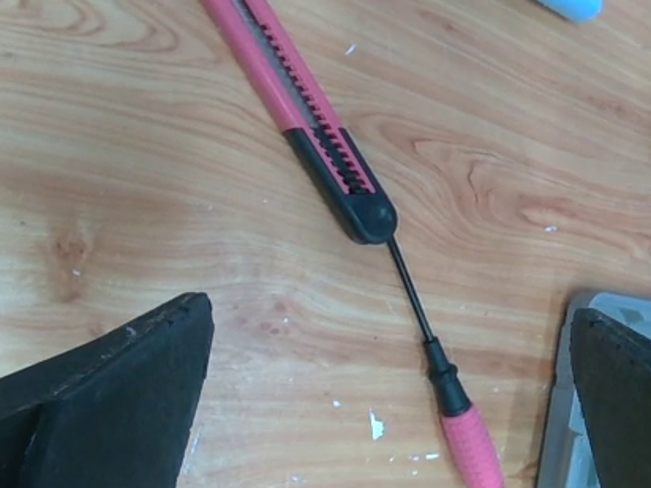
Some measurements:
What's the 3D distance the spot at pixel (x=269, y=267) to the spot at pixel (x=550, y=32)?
8.8 inches
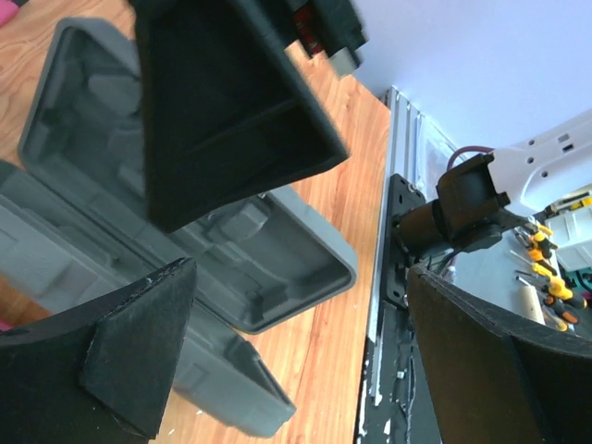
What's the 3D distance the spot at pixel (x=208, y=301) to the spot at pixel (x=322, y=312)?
5.0 inches
